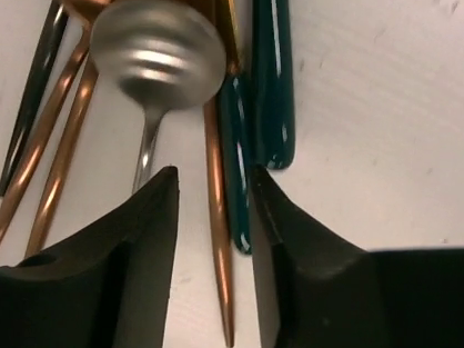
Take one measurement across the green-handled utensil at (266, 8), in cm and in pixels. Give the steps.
Actual span: about 1.2 cm
Edges: (254, 9), (288, 8)
Span in the image = sqrt((288 - 254)^2 + (9 - 8)^2) = 34 px
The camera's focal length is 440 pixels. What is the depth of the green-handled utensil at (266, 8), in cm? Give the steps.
Depth = focal length * actual span / span in the image = 440 * 1.2 / 34 = 15.5 cm
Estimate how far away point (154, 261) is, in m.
0.104
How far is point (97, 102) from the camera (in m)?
0.180
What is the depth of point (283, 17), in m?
0.150
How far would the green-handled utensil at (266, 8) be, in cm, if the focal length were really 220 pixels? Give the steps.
Depth = focal length * actual span / span in the image = 220 * 1.2 / 34 = 7.8 cm
